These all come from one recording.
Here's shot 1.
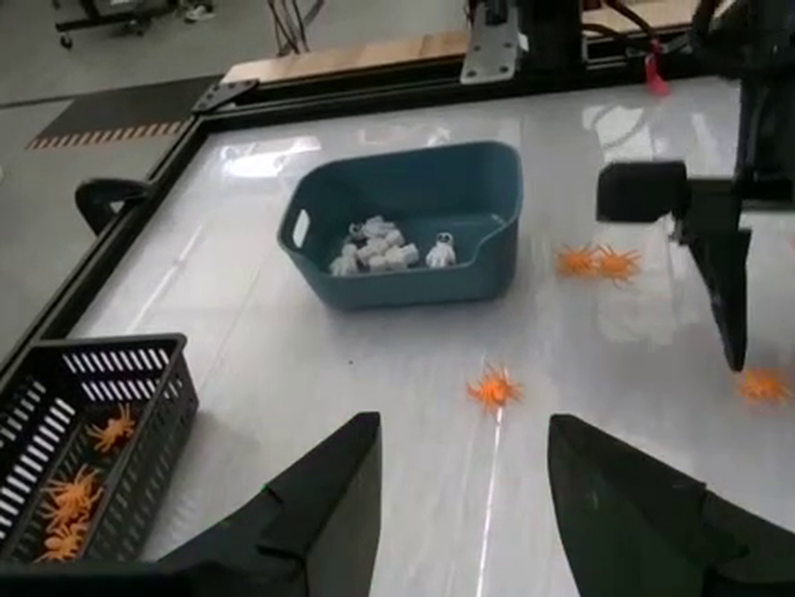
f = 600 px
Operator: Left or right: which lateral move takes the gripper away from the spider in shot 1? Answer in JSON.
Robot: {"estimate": "right"}
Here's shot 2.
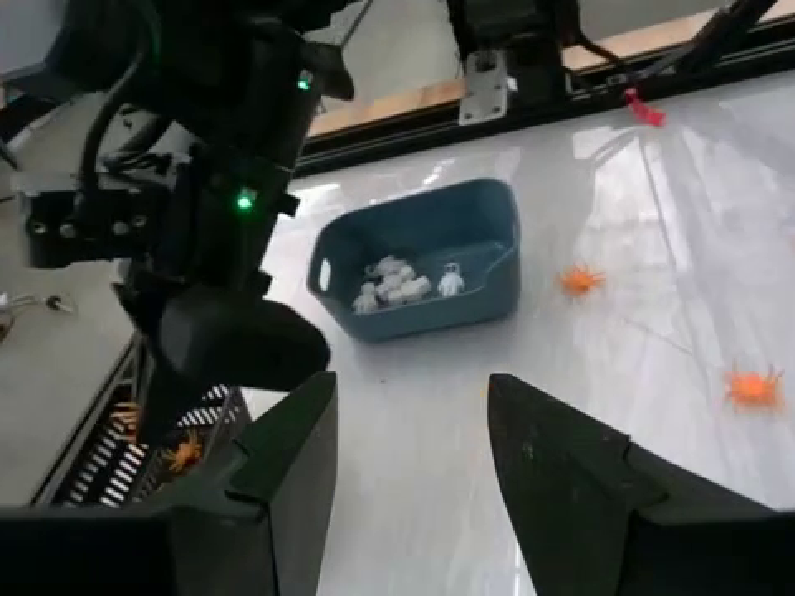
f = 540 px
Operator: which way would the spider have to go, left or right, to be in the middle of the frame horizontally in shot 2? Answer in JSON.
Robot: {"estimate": "left"}
